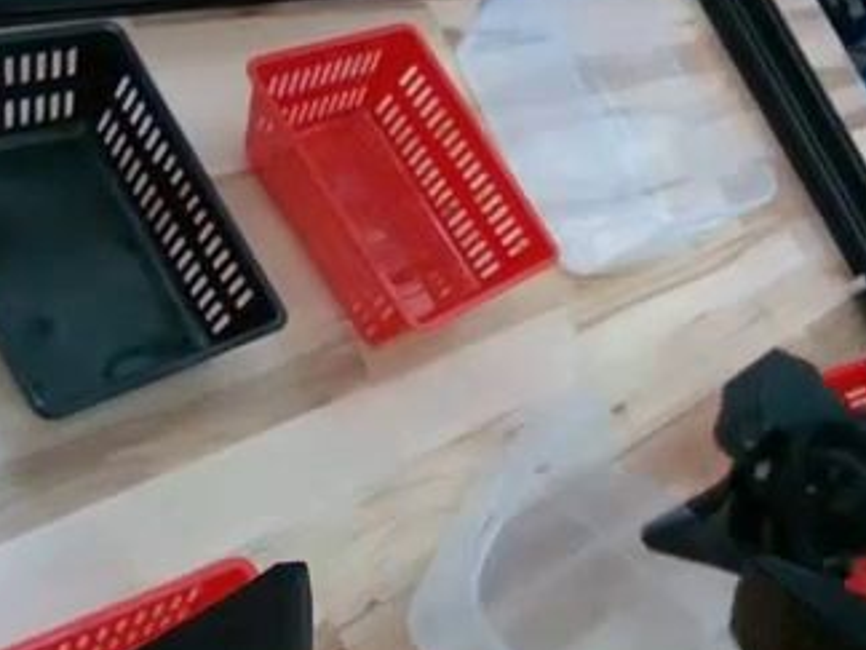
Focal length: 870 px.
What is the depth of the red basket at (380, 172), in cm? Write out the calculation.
Actual size: about 11.8 cm
Opposite edges: (295, 230), (473, 117)
Size in the image = sqrt((473 - 295)^2 + (230 - 117)^2) = 211 px
Distance from the camera = focal length * actual size / size in the image = 870 * 11.8 / 211 = 48.7 cm
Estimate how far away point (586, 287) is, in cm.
56.2
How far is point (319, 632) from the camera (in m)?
0.401
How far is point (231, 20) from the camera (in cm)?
48.1
